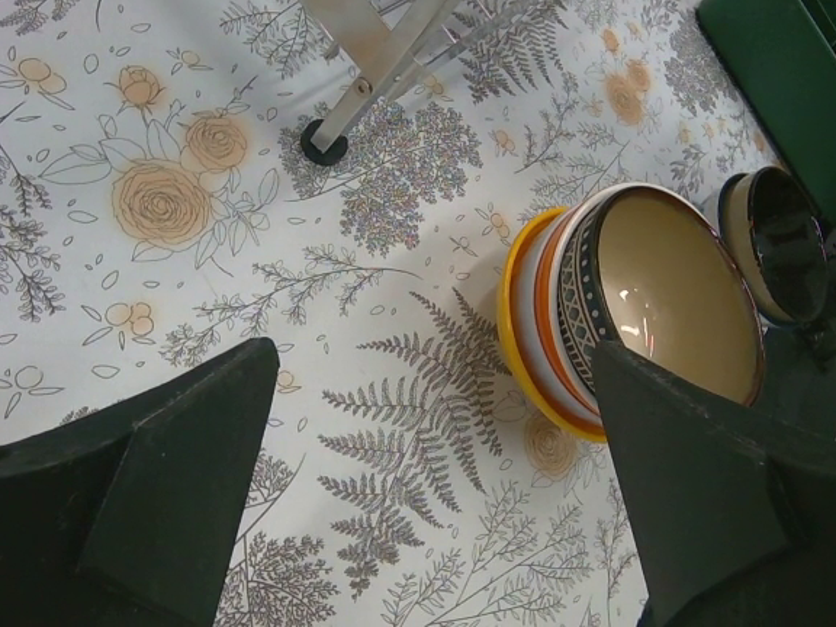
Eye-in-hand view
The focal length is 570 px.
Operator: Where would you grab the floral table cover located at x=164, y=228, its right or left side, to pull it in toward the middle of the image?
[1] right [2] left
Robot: [1]
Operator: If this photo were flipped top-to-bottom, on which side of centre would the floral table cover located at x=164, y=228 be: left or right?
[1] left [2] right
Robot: [1]
